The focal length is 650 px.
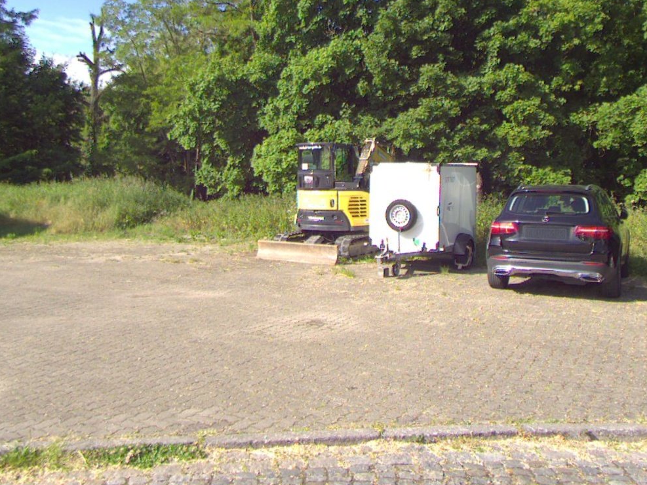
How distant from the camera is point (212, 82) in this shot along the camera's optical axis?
27939mm

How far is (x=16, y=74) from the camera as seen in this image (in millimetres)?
32867

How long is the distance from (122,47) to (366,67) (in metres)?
14.5

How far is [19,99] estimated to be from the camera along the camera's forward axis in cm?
3273

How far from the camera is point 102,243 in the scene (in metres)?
15.1

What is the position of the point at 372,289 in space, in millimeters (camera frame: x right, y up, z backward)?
(703, -656, -9822)

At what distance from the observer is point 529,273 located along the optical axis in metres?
11.7

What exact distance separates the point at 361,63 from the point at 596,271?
1945cm

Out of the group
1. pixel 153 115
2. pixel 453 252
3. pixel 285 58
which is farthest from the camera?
pixel 153 115

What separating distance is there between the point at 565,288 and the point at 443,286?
1848 mm

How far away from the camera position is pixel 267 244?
14090mm

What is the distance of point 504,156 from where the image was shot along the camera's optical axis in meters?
22.7

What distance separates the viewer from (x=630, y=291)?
9954 mm

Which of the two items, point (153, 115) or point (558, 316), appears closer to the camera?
point (558, 316)

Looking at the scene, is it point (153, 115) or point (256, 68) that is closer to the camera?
point (256, 68)

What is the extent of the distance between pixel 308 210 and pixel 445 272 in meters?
4.10

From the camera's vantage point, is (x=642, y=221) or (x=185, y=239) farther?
(x=185, y=239)

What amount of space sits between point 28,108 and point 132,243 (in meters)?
23.4

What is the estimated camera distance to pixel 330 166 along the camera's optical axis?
572 inches

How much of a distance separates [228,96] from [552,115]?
43.1 ft

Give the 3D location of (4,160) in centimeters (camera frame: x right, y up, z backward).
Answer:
(-1666, 408, -3209)

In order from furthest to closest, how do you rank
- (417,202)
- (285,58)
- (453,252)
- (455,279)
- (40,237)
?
(285,58) > (40,237) > (453,252) > (417,202) > (455,279)

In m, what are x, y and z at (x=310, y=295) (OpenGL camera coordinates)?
(-0.21, -0.72, -9.39)
